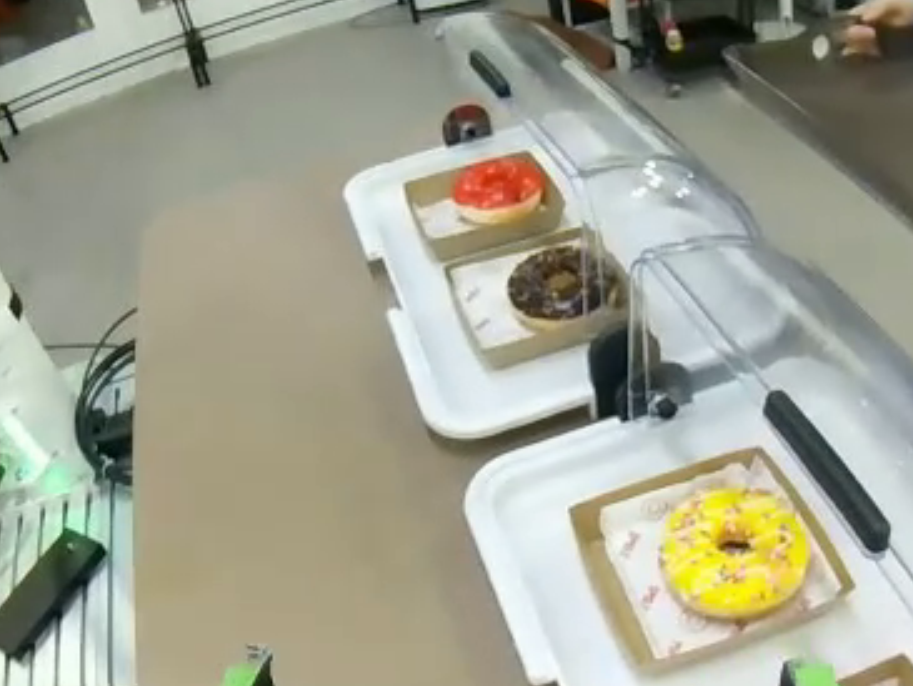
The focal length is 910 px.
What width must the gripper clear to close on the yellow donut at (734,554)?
9 cm
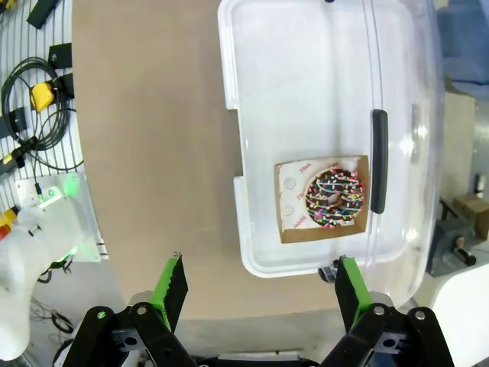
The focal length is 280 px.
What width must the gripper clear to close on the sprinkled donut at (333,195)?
9 cm
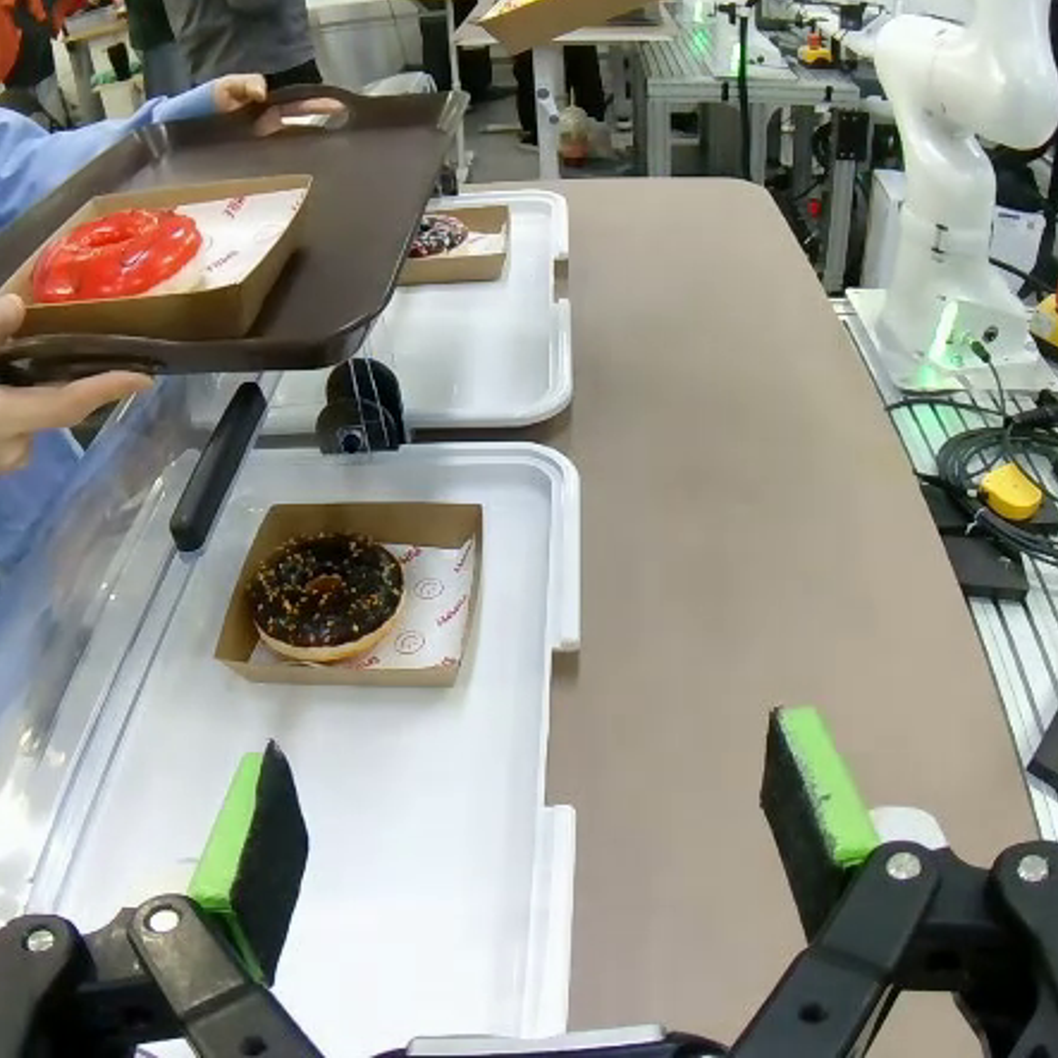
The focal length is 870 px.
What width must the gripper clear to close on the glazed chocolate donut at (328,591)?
9 cm
